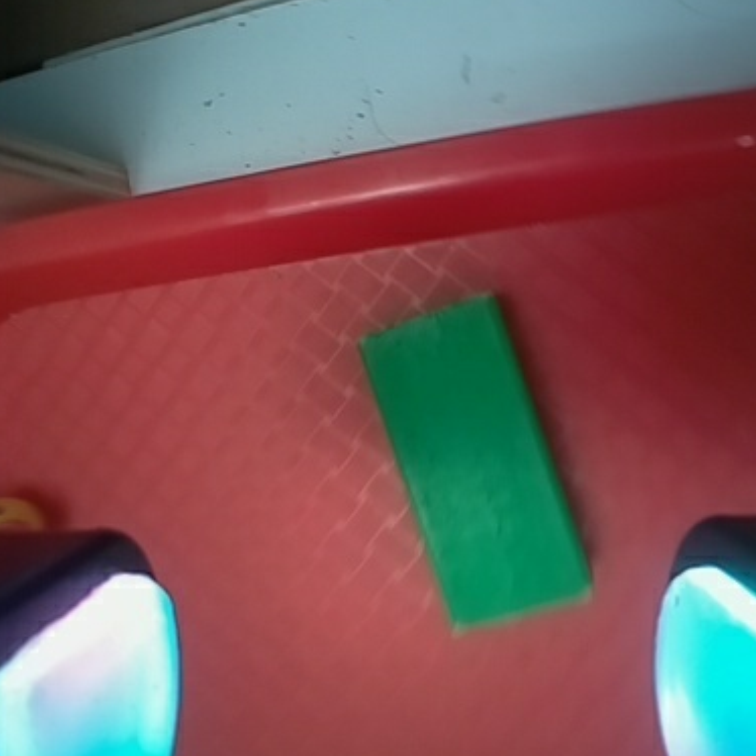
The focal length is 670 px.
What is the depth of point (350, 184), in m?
0.142
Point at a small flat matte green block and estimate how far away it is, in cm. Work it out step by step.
Pixel: (478, 461)
Opposite edges: (425, 313), (525, 612)
Apparent size = √((525 − 425)² + (612 − 313)²) = 315 px
Actual size ≈ 6.5 cm
Distance = focal length × actual size ÷ apparent size = 670 × 6.5 ÷ 315 = 13.8 cm
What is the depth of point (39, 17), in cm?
15.1
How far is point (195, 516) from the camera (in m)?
0.164
